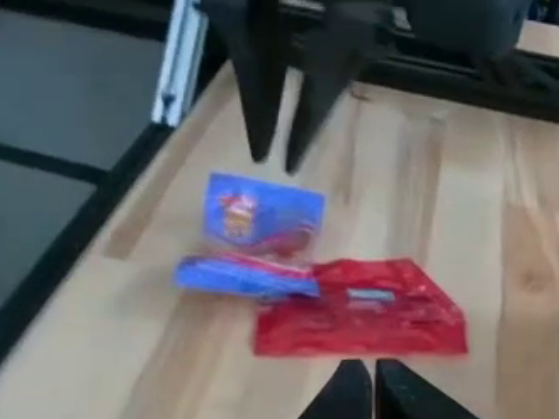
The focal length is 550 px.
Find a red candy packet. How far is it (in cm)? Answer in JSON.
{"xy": [384, 312], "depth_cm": 29.1}
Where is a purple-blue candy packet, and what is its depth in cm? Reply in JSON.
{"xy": [262, 214], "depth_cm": 31.9}
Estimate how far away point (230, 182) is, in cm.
31.8
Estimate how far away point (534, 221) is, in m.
0.361
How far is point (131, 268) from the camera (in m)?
0.302
